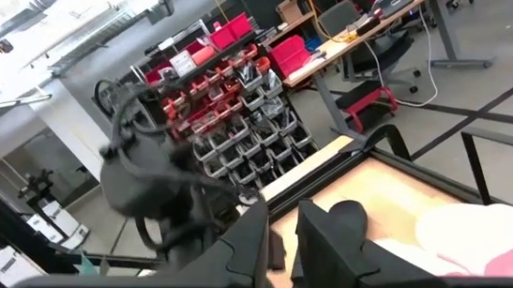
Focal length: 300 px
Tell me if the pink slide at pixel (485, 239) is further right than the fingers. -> Yes
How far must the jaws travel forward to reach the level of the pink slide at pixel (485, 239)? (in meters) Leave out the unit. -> 0.152
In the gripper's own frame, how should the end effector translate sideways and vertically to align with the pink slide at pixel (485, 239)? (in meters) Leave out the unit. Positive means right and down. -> (0.219, 0.120)
